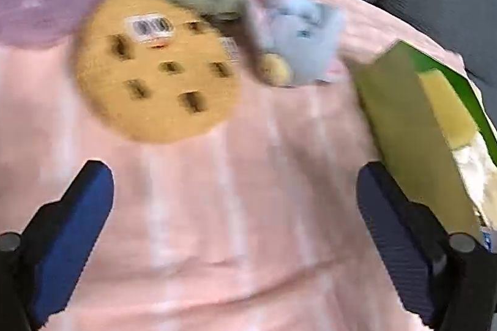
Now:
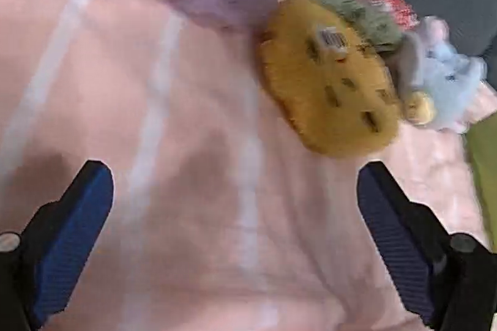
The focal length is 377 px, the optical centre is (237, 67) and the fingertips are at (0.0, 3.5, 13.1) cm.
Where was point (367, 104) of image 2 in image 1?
[190, 85]
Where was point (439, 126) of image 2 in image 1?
[307, 81]
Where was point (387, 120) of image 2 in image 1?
[217, 96]
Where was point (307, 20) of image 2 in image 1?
[120, 15]
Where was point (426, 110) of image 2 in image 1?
[281, 71]
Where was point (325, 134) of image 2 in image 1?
[136, 126]
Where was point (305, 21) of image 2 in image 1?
[118, 16]
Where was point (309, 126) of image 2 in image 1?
[121, 121]
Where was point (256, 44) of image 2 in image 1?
[74, 52]
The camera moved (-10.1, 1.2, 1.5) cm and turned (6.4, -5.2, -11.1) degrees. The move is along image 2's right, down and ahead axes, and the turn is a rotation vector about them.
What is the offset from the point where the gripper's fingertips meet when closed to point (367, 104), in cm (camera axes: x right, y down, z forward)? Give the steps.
Same point in image 1: (190, 85)
Lens distortion: small
With the camera's turn undone = (190, 85) rotated by (-6.4, 5.2, 11.1) degrees = (217, 121)
Shift in x = 217 - 367 = -150 px
Pixels from centre = 217 - 237 = -20 px
Depth = (focal length * move right - pixels from centre * move ahead) / shift = (377 * (-10.1) - (-20) * 1.5) / (-150) = (-3807.7 - (-30)) / (-150) = -3777.7 / (-150) = 25.2 cm
Right of the camera: about 9.1 cm
Down from the camera: about 2.6 cm
From the fingertips = (right, down, depth) - fingertips = (9.1, 2.6, 25.2) - (0.0, 3.5, 13.1) = (9.1, -0.9, 12.1) cm
Would closing now pinch that exact spot? no
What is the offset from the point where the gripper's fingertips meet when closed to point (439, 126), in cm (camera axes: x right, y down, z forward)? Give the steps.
Same point in image 1: (307, 81)
Lens distortion: too large to triangulate
Depth by eye: about 31.2 cm
Right of the camera: about 18.8 cm
Down from the camera: about 5.5 cm
From the fingertips = (right, down, depth) - fingertips = (18.8, 5.5, 31.2) - (0.0, 3.5, 13.1) = (18.8, 2.0, 18.1) cm
Would closing now pinch that exact spot? no
